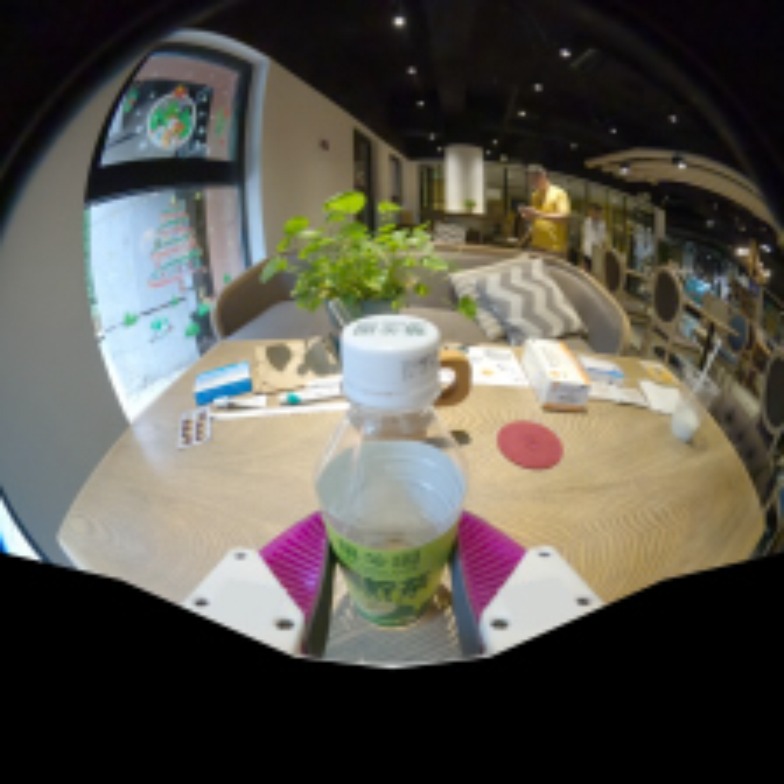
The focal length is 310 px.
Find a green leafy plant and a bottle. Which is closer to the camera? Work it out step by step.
Green leafy plant: pixel (348, 264), depth ≈ 45.5 cm
Bottle: pixel (390, 481), depth ≈ 8.9 cm
Comparison: 8.9 < 45.5
Closer to the camera: bottle
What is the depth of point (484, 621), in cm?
6.2
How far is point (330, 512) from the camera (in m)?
0.094
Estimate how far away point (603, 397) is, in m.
0.438
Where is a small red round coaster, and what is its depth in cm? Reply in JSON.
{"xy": [530, 446], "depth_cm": 35.5}
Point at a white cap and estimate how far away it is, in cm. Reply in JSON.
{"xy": [390, 362], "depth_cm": 7.6}
